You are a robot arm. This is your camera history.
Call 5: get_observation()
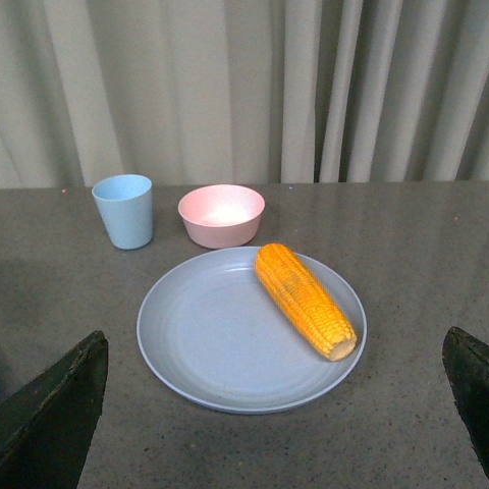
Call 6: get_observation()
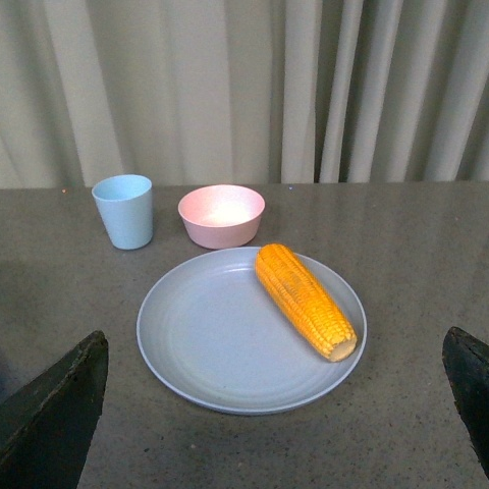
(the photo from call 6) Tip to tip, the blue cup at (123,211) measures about 106 millimetres.
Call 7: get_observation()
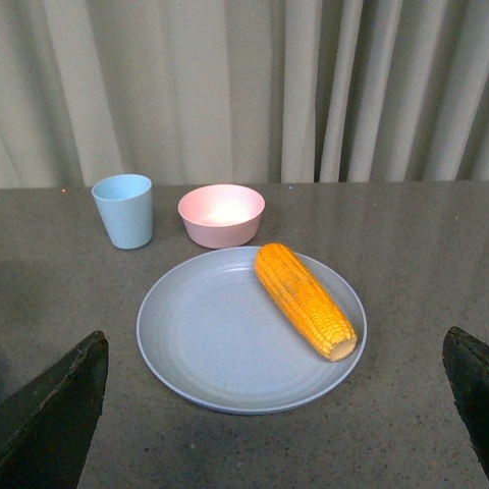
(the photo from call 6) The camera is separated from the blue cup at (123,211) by 512 millimetres.
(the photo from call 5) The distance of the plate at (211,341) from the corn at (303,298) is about 102 millimetres.
